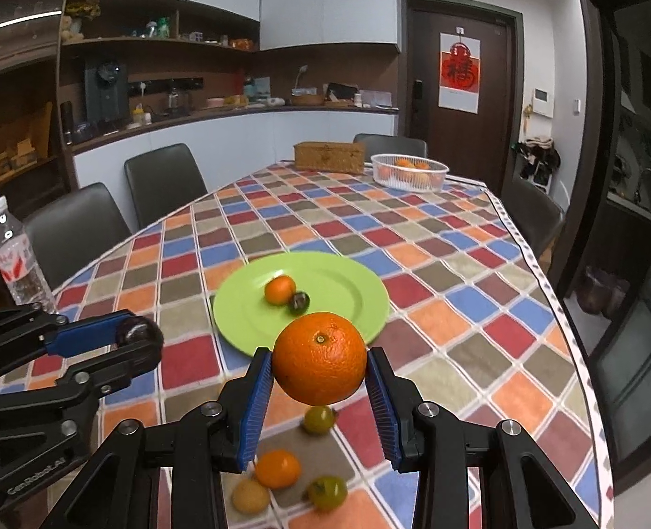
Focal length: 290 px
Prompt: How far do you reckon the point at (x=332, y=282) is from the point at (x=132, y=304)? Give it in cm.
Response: ~30.6 centimeters

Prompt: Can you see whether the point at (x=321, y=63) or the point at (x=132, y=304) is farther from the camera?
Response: the point at (x=321, y=63)

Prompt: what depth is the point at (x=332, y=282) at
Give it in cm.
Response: ~40.9 centimeters

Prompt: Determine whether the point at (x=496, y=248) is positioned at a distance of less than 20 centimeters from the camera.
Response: no

